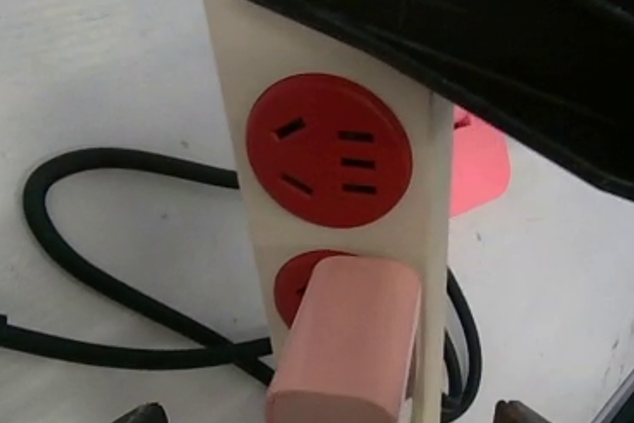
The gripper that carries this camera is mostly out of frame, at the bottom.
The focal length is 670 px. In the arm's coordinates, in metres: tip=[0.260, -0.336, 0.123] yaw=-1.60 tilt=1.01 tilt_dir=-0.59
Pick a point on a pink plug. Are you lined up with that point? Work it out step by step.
Pink plug: at (335, 394)
Spot straight below the gripper: (331, 412)
Error right in the picture ≈ -0.014 m
Error up in the picture ≈ 0.009 m
Picture right, in the arm's axes = (cos(yaw), sin(yaw)) = (cos(-1.60), sin(-1.60)) = (-0.029, -1.000)
Picture up, in the arm's axes = (-sin(yaw), cos(yaw)) = (1.000, -0.029)
Move = error right · picture right + error up · picture up = -0.014 · (-0.029, -1.000) + 0.009 · (1.000, -0.029) = (0.009, 0.014) m
Target = tip + move = (0.260, -0.336) + (0.009, 0.014) = (0.269, -0.322) m
Length of the move = √(0.009² + 0.014²) = 0.017 m
Lined up (within 0.02 m)? 0.017 < 0.02, so yes
